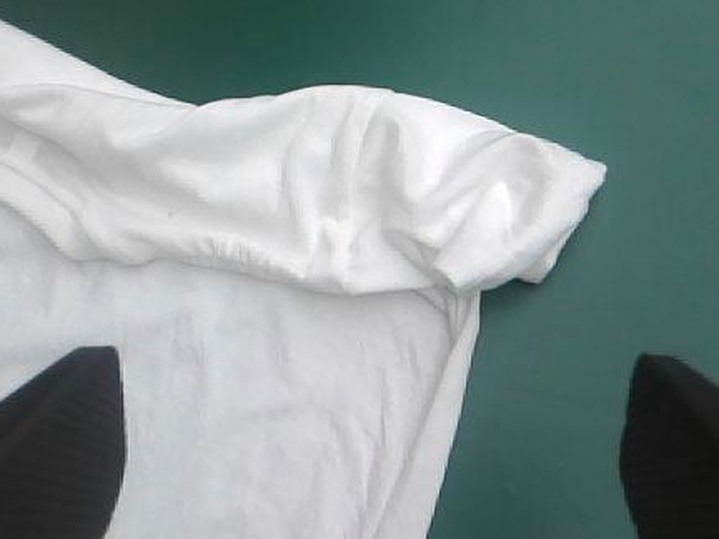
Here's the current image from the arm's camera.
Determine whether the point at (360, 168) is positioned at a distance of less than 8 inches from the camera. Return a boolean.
False
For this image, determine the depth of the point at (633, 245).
Roughly 16 inches.
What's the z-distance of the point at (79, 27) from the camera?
Roughly 19 inches.
